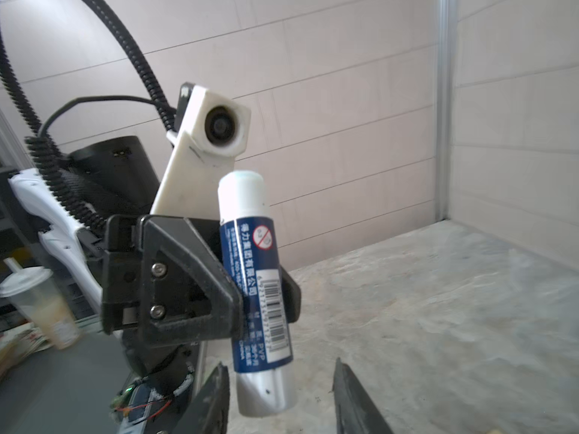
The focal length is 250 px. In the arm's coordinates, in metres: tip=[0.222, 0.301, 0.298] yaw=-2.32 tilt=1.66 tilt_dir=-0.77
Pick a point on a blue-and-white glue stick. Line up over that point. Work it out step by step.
Blue-and-white glue stick: pixel (250, 257)
Where the gripper would land: (278, 380)
Gap right in the picture ≈ -0.003 m
Gap up in the picture ≈ 0.024 m
Picture right, in the arm's axes = (cos(yaw), sin(yaw)) = (cos(-2.32), sin(-2.32)) = (-0.681, -0.732)
Picture up, in the arm's axes = (-sin(yaw), cos(yaw)) = (0.732, -0.681)
Move = gap right * picture right + gap up * picture up = -0.003 * (-0.681, -0.732) + 0.024 * (0.732, -0.681) = (0.020, -0.014) m
Goal = tip + move = (0.222, 0.301) + (0.020, -0.014) = (0.242, 0.287) m
Distance to move = sqrt(0.020^2 + (-0.014)^2) = 0.024 m
Already lined up (within 0.02 m)? 0.024 >= 0.02, so no
